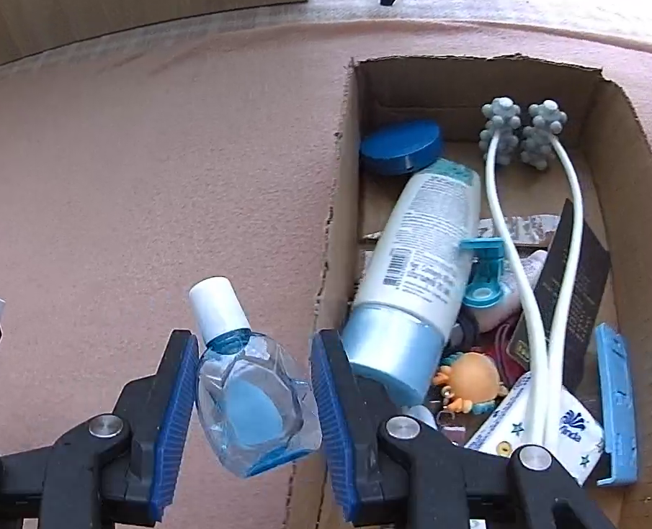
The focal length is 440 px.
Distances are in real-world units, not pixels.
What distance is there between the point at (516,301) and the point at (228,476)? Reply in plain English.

Just about 164mm.

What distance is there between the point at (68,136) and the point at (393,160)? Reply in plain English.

Just about 290mm.

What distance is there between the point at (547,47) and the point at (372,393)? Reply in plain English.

Just about 361mm.

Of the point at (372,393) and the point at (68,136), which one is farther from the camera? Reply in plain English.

The point at (68,136).

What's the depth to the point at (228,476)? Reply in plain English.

The depth is 202mm.

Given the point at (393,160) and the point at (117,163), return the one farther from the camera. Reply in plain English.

I'd go with the point at (117,163).

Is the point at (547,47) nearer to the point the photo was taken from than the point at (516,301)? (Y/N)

N.

